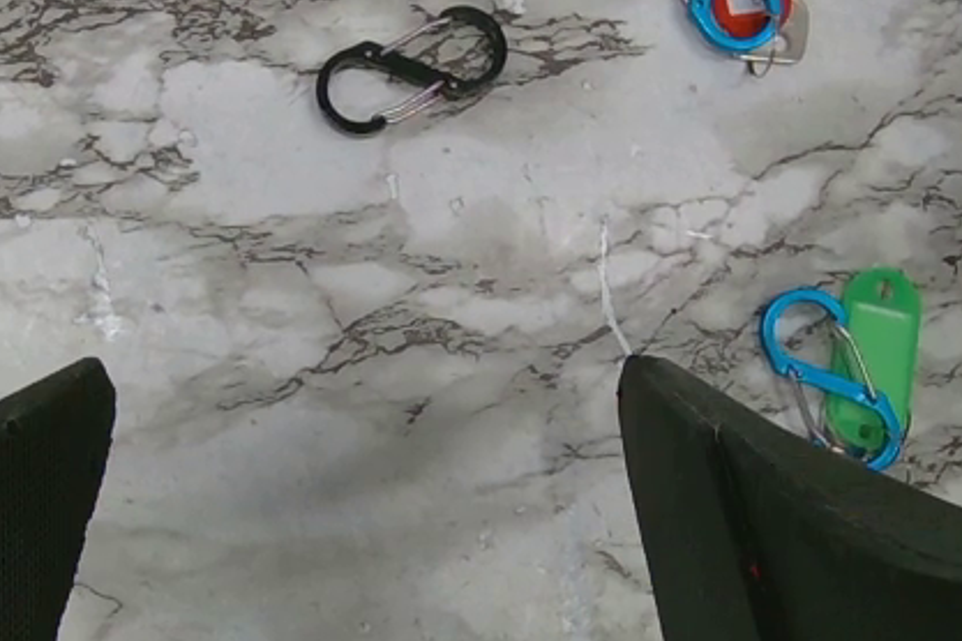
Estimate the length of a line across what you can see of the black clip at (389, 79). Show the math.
Physical size ≈ 5.0 cm
Opposite edges: (322, 106), (502, 34)
Size in the image = √((502 − 322)² + (106 − 34)²) = 194 px
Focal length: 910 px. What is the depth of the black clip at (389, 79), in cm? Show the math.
Distance from the camera = focal length × physical size ÷ size in the image = 910 × 5.0 ÷ 194 = 23.5 cm
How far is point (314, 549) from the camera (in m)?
0.219
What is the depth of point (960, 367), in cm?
24.9
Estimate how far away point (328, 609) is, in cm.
21.8
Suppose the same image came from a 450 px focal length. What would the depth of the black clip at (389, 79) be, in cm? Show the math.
Distance from the camera = focal length × physical size ÷ size in the image = 450 × 5.0 ÷ 194 = 11.6 cm
